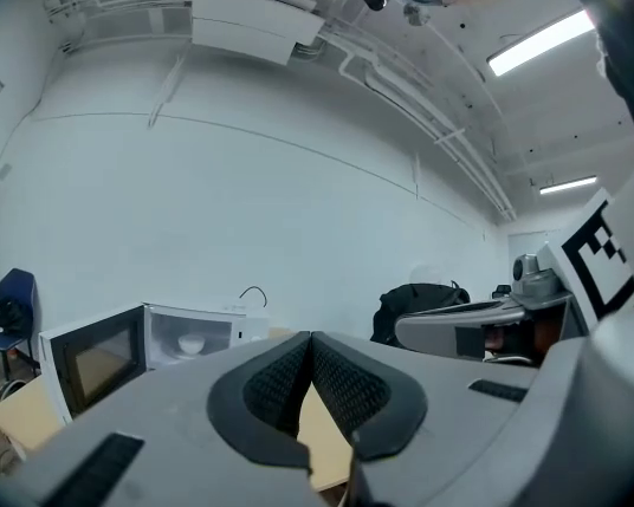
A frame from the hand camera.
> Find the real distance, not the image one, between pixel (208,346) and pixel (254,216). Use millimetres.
790
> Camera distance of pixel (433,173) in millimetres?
2092
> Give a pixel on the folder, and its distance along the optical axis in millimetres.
not found
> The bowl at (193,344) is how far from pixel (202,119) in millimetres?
1379
